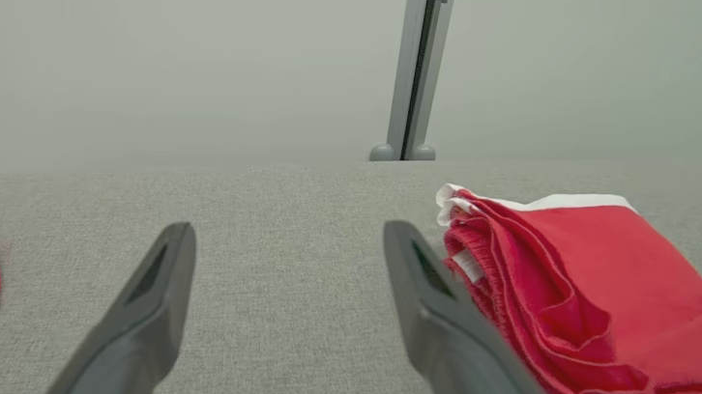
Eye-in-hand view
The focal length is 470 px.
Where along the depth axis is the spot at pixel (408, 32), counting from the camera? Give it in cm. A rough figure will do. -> About 75 cm from the camera.
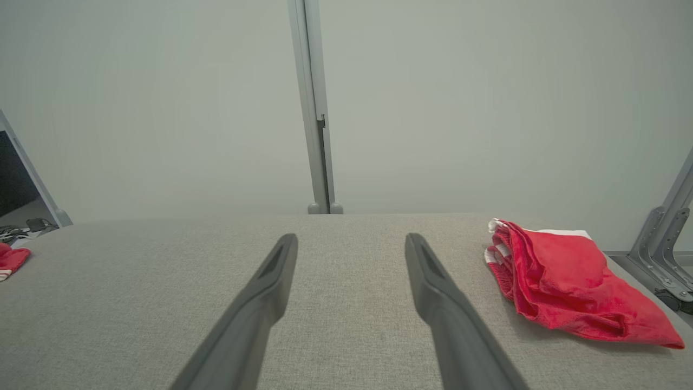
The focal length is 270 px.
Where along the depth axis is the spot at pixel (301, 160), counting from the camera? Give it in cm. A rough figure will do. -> About 80 cm from the camera.
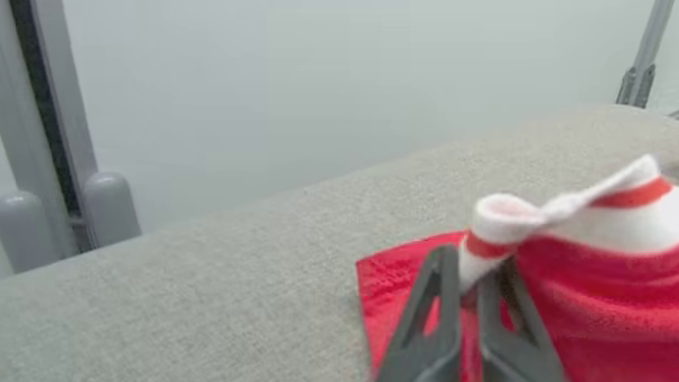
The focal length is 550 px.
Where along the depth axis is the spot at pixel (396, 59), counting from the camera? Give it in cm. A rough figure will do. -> About 73 cm from the camera.
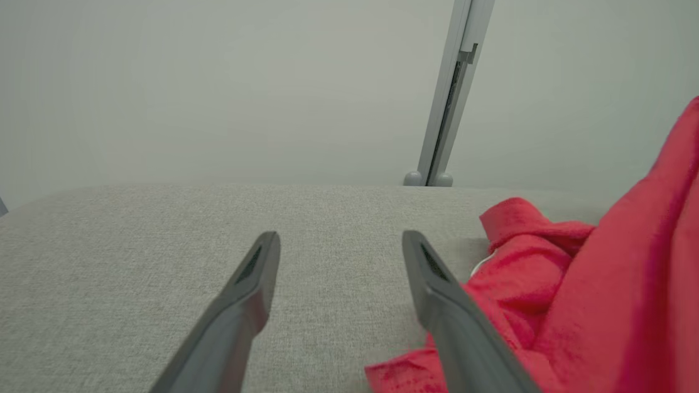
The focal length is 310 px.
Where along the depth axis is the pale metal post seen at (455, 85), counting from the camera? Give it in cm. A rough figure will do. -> About 64 cm from the camera.
